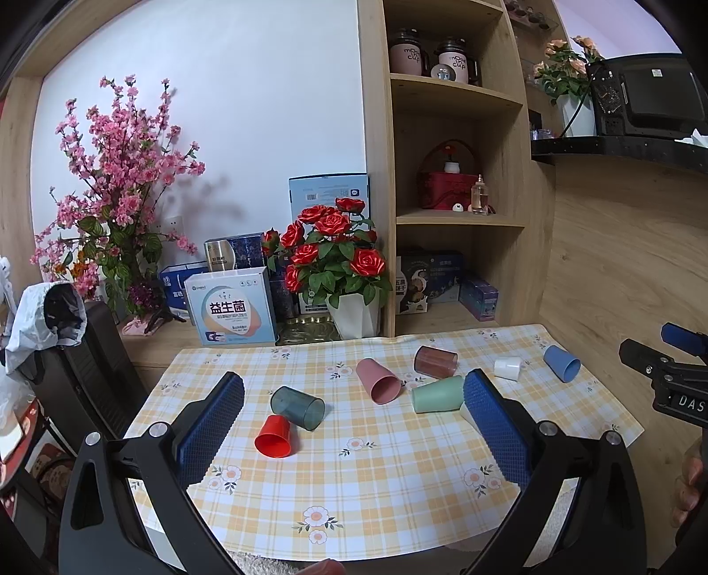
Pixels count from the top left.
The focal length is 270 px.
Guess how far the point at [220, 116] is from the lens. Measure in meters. around 0.81 m
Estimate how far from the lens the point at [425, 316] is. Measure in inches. around 39 in
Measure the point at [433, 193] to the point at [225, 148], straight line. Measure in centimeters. around 80 cm
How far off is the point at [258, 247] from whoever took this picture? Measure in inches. around 34 in
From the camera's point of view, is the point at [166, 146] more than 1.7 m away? no
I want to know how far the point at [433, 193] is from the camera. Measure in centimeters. around 86 cm
